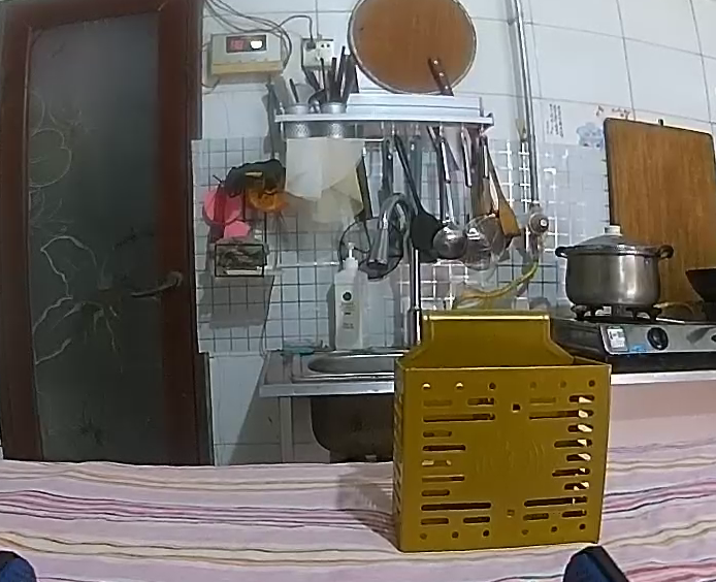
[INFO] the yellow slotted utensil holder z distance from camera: 0.42 m
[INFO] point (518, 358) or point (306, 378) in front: Point (518, 358)
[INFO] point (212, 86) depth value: 1.73 m
